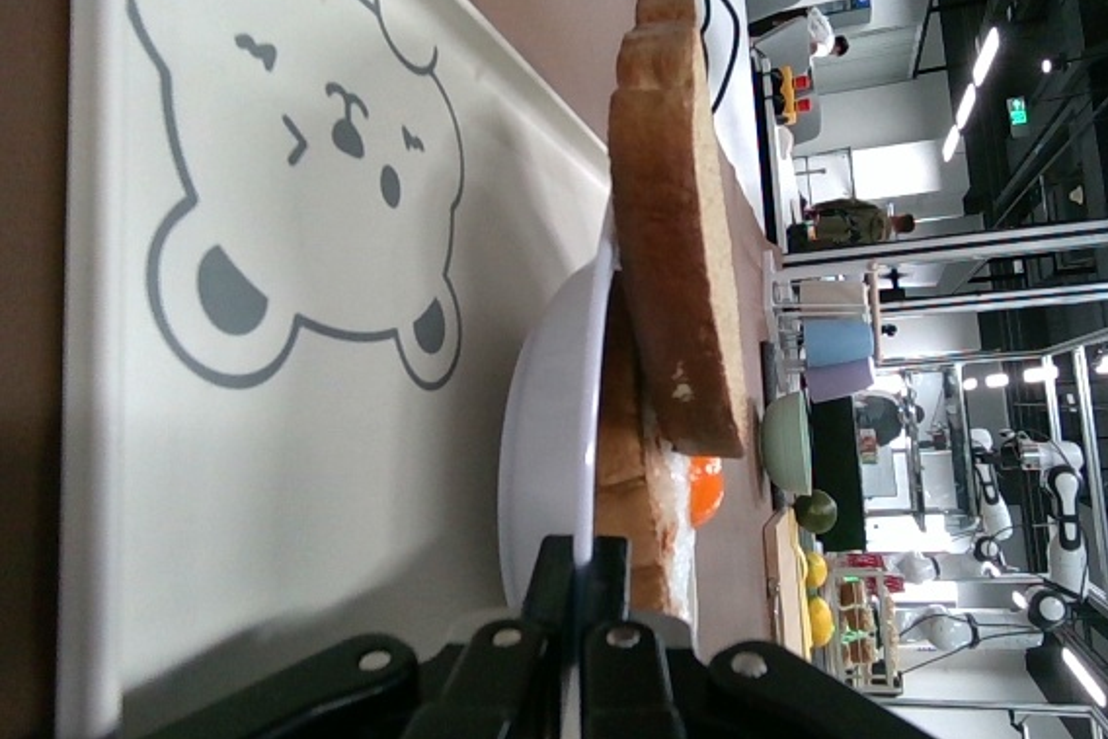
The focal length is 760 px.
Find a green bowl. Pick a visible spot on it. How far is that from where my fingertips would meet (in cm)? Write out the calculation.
Where the fingertips would meet: at (582, 606), depth ~ 16.4 cm
Green bowl: at (787, 424), depth ~ 92.9 cm
Forward = object depth - fingertip depth = 92.9 - 16.4 = 76.5 cm
Right of the fingertips ~ 20.3 cm
Down from the fingertips ~ 6.5 cm
Distance = sqrt(forward**2 + right**2 + down**2) = sqrt(76.5**2 + 20.3**2 + 6.5**2) = 79.4 cm
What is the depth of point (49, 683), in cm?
10.2
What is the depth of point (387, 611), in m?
0.174
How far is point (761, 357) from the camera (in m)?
1.079
